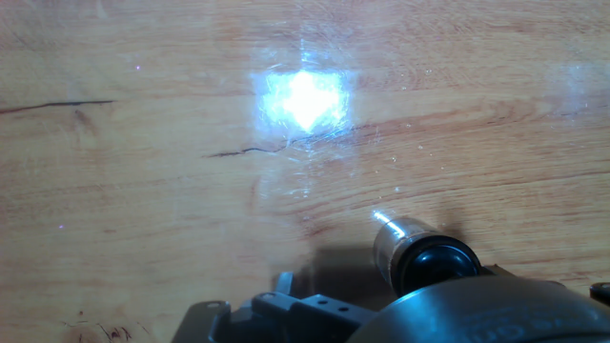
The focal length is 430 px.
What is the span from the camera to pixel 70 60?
0.424 metres

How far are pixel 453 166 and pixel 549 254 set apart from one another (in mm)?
129

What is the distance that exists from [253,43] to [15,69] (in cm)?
23.5

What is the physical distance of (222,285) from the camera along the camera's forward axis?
42.9 centimetres

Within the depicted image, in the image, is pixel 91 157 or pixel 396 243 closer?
pixel 396 243

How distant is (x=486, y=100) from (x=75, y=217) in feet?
1.378

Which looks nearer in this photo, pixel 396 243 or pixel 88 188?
pixel 396 243

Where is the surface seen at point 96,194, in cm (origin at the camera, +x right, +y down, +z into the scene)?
(-21.1, 2.1, 42.7)

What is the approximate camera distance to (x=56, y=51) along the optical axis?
0.424 m

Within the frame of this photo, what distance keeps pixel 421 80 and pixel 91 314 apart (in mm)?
400

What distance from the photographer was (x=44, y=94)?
425 millimetres

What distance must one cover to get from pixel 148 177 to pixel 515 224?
36.4 cm

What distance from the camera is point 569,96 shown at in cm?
42.3

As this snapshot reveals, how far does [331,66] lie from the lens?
1.389ft

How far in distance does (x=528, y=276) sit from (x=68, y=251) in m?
0.455

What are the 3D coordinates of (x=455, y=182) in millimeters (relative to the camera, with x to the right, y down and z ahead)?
(142, 9, 425)

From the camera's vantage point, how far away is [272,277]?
1.407 feet

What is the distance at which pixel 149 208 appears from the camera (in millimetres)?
427

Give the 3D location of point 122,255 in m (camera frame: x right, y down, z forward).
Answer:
(-0.187, 0.082, 0.428)

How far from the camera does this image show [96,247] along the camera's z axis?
1.404 feet

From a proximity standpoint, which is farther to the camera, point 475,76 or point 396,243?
point 475,76
